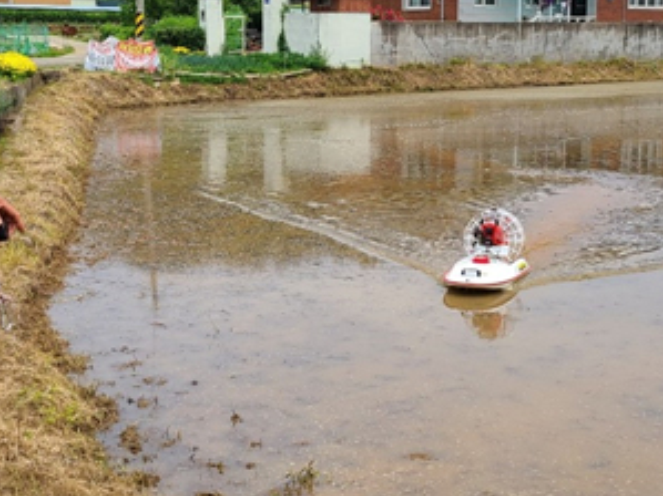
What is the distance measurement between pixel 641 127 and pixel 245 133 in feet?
23.3

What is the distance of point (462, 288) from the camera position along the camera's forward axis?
7699mm

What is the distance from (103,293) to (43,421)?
9.63 feet

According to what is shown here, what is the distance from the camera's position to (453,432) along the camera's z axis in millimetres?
5174

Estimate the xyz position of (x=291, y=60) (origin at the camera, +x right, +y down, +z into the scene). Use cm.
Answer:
(-99, -463, 2594)

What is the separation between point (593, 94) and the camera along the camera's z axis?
2706 cm

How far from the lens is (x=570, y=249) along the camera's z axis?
361 inches

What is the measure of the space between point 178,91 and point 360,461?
749 inches

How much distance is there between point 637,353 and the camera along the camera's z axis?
21.1ft

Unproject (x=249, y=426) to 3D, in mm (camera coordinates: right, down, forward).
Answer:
(-404, 875, 5163)

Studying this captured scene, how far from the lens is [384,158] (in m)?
14.5

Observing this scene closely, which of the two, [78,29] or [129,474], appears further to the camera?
[78,29]

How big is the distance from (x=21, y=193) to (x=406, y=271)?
3.64m

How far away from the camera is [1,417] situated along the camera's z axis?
4.53m

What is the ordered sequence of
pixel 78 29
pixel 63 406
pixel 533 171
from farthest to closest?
pixel 78 29 > pixel 533 171 > pixel 63 406

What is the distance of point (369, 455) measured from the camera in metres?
4.87

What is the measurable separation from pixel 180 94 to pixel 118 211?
12.8m

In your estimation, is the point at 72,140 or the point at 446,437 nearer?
the point at 446,437

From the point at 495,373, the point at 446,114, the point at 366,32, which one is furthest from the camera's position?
the point at 366,32

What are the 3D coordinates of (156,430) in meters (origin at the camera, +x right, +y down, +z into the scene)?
(-0.86, 0.90, 5.11)

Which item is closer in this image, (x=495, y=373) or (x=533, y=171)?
(x=495, y=373)

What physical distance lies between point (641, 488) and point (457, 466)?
30.2 inches

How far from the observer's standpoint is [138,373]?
5909mm
